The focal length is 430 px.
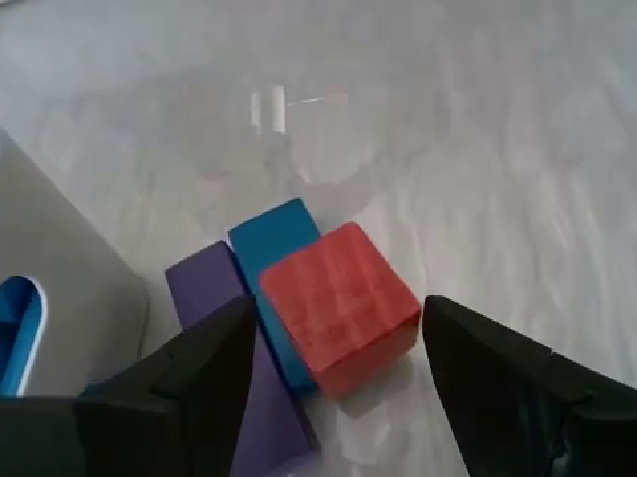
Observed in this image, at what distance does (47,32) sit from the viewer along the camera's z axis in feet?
0.89

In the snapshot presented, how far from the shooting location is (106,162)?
204 mm

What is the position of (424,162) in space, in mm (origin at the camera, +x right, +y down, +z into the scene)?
(41, -30, 172)

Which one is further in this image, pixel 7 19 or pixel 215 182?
pixel 7 19

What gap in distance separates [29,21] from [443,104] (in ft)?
0.95

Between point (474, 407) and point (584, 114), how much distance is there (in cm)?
13.7

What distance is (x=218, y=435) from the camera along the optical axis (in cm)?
7.6

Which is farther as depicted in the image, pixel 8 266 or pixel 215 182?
pixel 215 182

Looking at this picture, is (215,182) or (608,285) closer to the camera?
(608,285)

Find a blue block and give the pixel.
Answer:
(272, 252)

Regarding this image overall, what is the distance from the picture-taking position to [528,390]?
6.7 centimetres

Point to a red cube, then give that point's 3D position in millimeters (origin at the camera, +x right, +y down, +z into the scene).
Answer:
[340, 308], at (5, 17, 104)

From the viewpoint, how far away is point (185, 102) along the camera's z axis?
0.701 feet

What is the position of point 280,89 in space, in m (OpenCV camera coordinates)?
(-0.019, -0.072, 0.206)

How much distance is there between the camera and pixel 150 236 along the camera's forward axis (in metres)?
0.18

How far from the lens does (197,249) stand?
0.17 m

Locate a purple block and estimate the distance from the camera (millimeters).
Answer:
(207, 286), 143 millimeters

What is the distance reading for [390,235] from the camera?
159 mm

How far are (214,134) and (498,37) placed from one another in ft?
0.44

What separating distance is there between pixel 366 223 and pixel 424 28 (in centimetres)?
10.9
